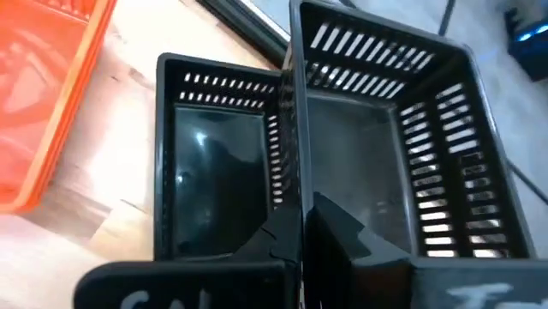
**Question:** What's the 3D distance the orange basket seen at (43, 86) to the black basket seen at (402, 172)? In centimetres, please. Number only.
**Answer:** 25.7

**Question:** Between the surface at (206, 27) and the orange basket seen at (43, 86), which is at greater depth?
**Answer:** surface at (206, 27)

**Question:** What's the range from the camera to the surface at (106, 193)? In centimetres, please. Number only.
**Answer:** 20.6

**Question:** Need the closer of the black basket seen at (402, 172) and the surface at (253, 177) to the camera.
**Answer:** black basket seen at (402, 172)

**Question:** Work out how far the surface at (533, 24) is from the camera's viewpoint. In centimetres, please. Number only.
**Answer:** 225.7

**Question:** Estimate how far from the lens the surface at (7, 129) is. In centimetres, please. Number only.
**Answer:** 18.4

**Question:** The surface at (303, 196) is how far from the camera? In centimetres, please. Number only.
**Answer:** 9.3

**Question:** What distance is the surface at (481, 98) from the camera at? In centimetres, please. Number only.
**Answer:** 14.0

